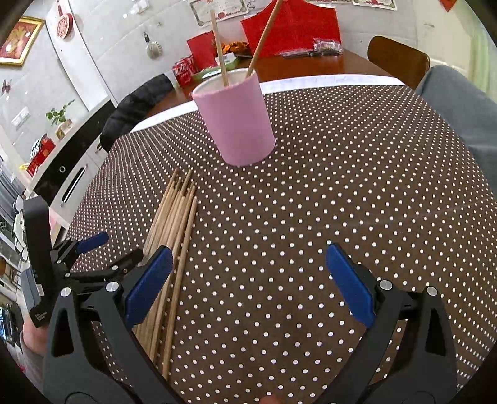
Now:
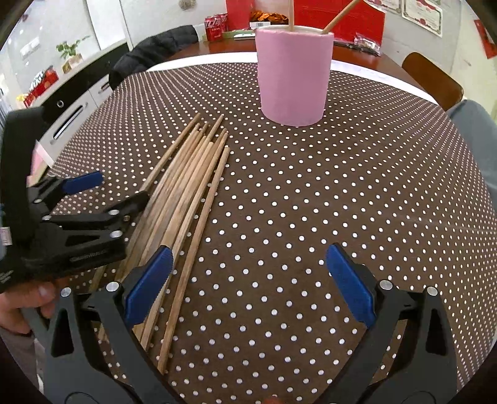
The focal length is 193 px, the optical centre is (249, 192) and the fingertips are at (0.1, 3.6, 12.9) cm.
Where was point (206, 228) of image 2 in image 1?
[185, 267]
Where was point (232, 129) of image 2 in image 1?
[199, 180]
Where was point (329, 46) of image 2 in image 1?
[254, 88]
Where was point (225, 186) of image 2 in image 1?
[196, 230]
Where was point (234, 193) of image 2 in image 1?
[203, 235]
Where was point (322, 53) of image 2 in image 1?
[251, 96]
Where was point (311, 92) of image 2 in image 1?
[254, 132]
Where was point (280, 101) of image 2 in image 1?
[230, 148]
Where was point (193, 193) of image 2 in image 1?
[174, 240]
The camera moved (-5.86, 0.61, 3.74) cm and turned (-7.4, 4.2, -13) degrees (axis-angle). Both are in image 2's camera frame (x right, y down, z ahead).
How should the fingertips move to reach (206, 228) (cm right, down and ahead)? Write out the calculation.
Same point in image 1: (185, 267)
Lens distortion: too large to triangulate
Depth ≈ 14.5 cm
Right of the camera ≈ -3.4 cm
Down from the camera ≈ 2.9 cm
Offset = (right, down, depth) - fingertips = (-3.4, 2.9, 14.5) - (0.1, 3.6, 12.9) = (-3.5, -0.7, 1.6) cm
Would closing now pinch that exact spot? no
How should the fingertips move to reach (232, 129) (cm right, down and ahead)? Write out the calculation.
Same point in image 1: (199, 180)
Lens distortion: small
With the camera's turn undone = (199, 180) rotated by (7.4, -4.2, 13) degrees = (190, 141)
Disparity in x = 190 - 232 = -42 px
Pixels from centre = 190 - 249 = -59 px
Depth = (focal length * move right - pixels from centre * move ahead) / disparity = (193 * (-5.86) - (-59) * 3.74) / (-42) = (-1130.98 - (-220.66)) / (-42) = -910.32 / (-42) = 21.7 cm
Right of the camera ≈ -2.0 cm
Down from the camera ≈ -7.3 cm
Offset = (right, down, depth) - fingertips = (-2.0, -7.3, 21.7) - (0.1, 3.6, 12.9) = (-2.1, -10.9, 8.8) cm
Would closing now pinch that exact spot? no
